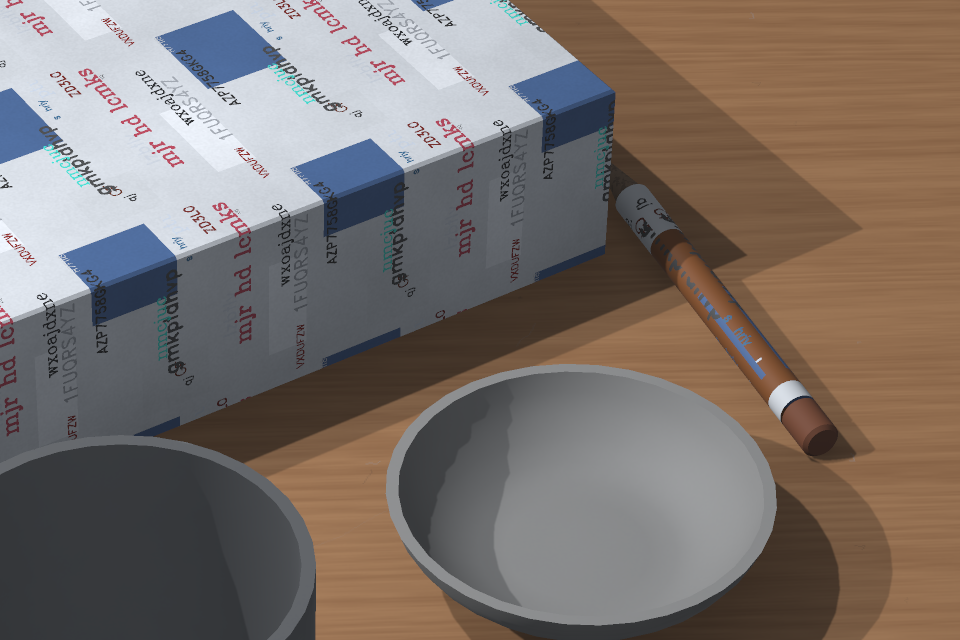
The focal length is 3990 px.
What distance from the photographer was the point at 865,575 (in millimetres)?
966

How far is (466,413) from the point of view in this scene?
3.209 ft

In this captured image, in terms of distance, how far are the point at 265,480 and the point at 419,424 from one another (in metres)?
0.133

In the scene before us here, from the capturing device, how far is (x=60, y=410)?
97.1 cm

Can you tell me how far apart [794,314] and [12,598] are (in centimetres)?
26.5

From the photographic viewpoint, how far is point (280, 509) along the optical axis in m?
0.832

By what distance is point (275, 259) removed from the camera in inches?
38.79

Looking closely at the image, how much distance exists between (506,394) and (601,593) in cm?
6.1

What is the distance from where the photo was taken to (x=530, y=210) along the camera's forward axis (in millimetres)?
1031

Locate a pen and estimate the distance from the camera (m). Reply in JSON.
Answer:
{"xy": [723, 316], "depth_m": 1.026}

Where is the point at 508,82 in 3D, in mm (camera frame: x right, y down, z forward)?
(7, -61, 1025)

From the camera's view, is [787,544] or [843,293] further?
[843,293]

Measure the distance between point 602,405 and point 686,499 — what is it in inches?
1.29

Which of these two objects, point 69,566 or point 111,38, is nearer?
point 69,566

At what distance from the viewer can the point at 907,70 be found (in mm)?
1129

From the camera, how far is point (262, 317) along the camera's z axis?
0.994 meters

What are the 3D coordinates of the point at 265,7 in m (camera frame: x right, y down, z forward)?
(-0.056, -0.082, 1.047)
